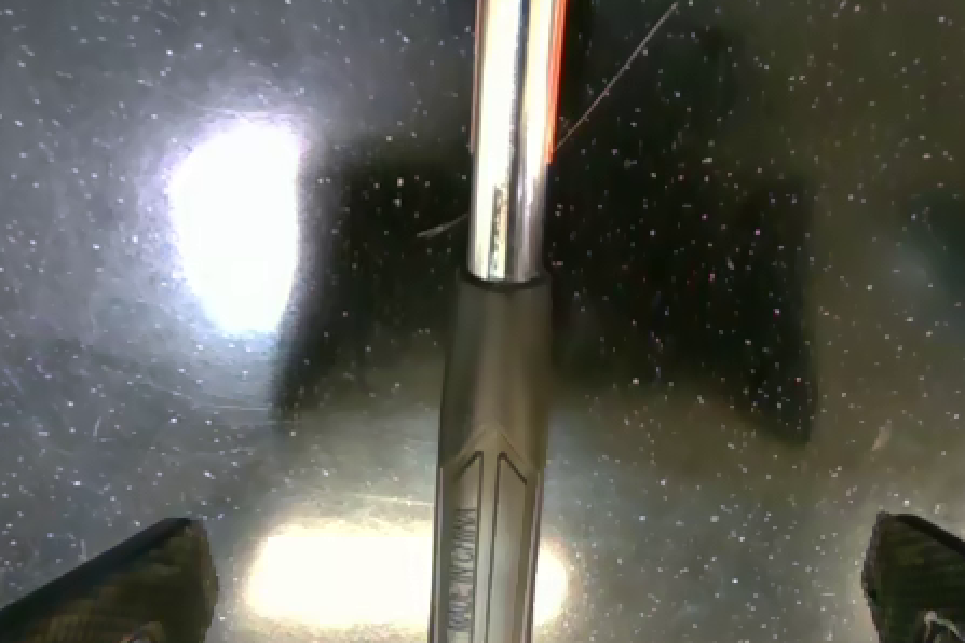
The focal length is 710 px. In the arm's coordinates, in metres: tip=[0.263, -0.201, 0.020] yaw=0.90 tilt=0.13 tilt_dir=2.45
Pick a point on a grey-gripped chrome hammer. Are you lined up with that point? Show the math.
Grey-gripped chrome hammer: pixel (495, 458)
Where the gripper would land: (542, 507)
Gap right in the picture ≈ -0.007 m
Gap up in the picture ≈ 0.009 m
Picture right, in the arm's axes = (cos(yaw), sin(yaw)) = (cos(0.90), sin(0.90)) = (0.622, 0.783)
Picture up, in the arm's axes = (-sin(yaw), cos(yaw)) = (-0.783, 0.622)
Move = gap right · picture right + gap up · picture up = -0.007 · (0.622, 0.783) + 0.009 · (-0.783, 0.622) = (-0.011, 0.000) m
New position = tip + move = (0.263, -0.201) + (-0.011, 0.000) = (0.252, -0.201) m
Length of the move = √((-0.011)² + 0.000²) = 0.011 m
Lined up (within 0.02 m)? 0.011 < 0.02, so yes
